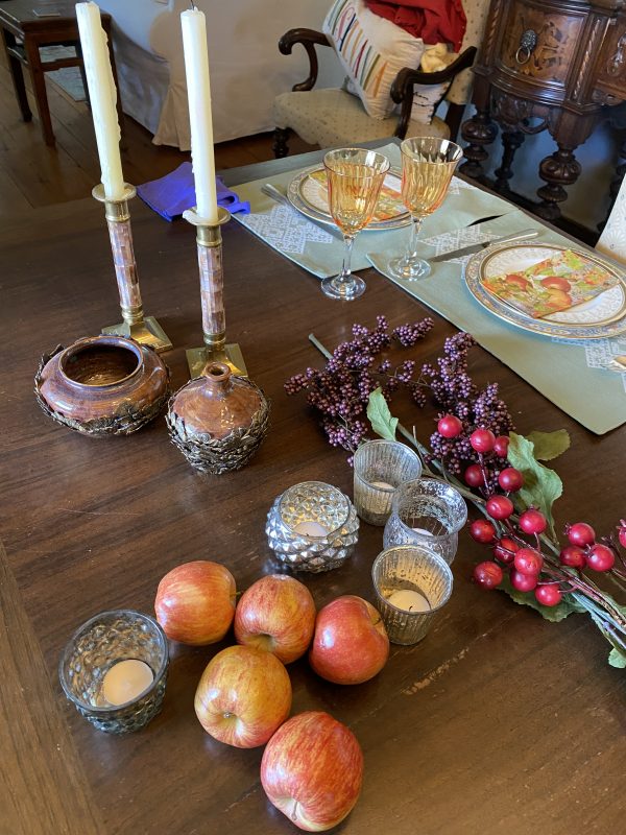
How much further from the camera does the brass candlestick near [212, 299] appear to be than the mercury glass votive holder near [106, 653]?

Around 20.6 cm, I think.

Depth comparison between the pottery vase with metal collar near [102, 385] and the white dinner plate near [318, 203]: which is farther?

The white dinner plate sits farther back.

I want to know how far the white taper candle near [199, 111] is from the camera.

Around 90.1 cm.

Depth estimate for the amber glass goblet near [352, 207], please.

Maybe 121.8 cm.

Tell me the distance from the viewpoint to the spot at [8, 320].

Depth: 118.1 cm.

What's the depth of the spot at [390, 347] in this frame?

That's 119.5 cm.

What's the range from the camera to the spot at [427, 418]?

About 108.6 cm from the camera.

